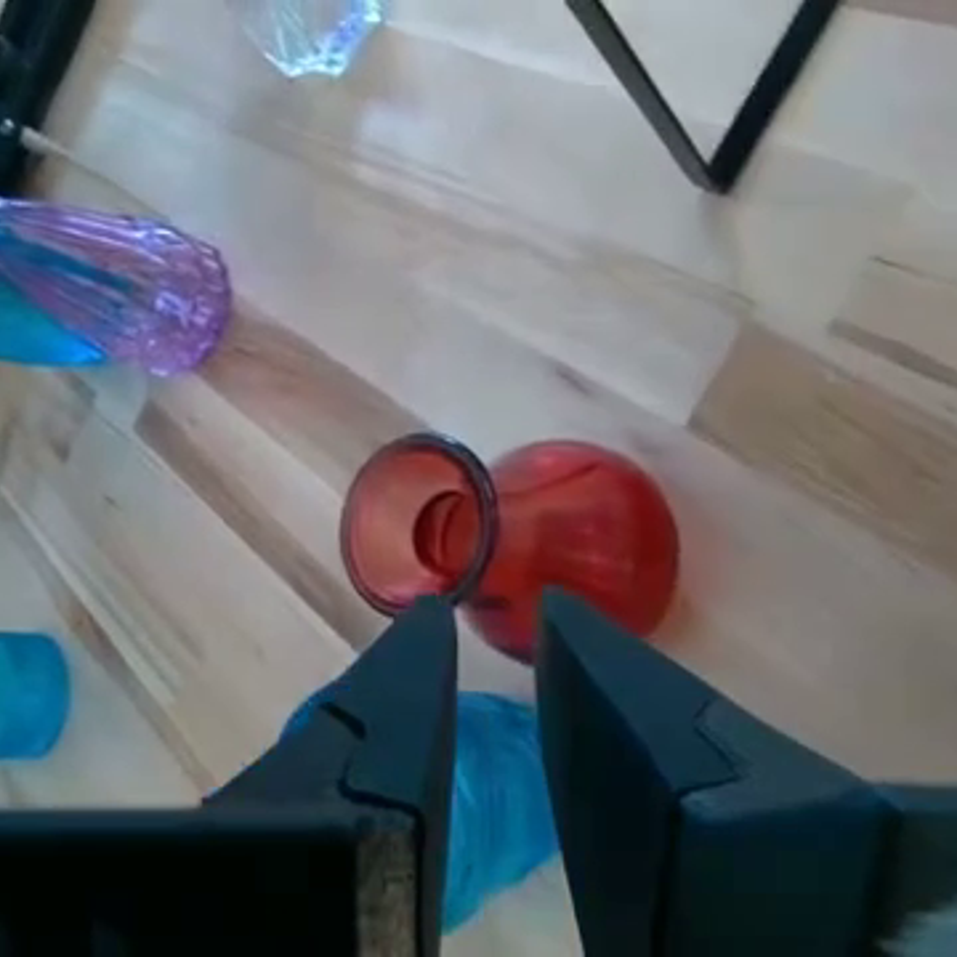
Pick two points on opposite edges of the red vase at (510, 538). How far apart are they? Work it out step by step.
Physical size: about 5.8 cm
Opposite edges: (504, 648), (515, 449)
Apparent size = sqrt((515 - 504)^2 + (648 - 449)^2) = 199 px
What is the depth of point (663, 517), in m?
0.257
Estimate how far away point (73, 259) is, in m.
0.363
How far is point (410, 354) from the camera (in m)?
0.341
